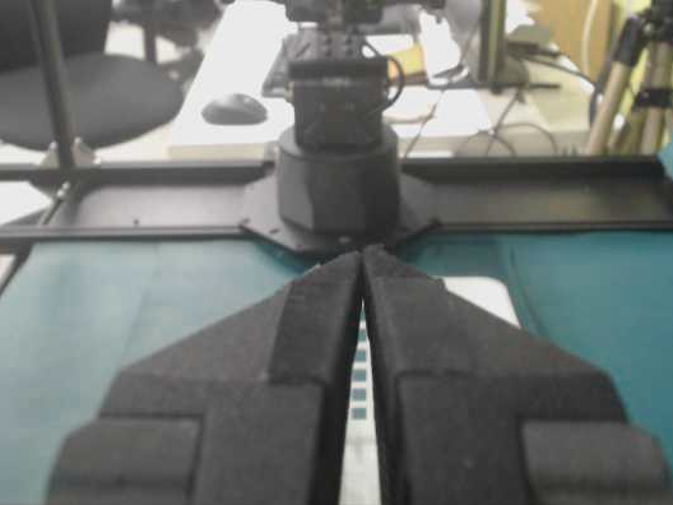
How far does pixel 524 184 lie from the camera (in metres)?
0.895

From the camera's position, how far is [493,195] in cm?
86.9

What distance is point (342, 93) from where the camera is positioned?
65.9 cm

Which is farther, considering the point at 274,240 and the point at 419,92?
the point at 419,92

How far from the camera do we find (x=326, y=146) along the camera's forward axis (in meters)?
0.701

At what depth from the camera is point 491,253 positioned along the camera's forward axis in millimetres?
759

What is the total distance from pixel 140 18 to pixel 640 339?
2557 mm

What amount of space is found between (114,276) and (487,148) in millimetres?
645

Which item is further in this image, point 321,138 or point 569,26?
point 569,26

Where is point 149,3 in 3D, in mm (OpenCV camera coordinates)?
(-677, -904, 3013)

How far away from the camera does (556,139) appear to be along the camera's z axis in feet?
4.073

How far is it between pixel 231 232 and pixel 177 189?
0.437ft

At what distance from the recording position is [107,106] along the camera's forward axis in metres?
1.732

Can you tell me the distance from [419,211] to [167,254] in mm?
237

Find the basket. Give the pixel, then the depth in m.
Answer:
[486,296], 0.695 m

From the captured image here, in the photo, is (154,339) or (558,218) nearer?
(154,339)

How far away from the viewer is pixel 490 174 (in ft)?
2.977

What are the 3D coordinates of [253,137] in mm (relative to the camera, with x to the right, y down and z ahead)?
(-111, -154, 1108)
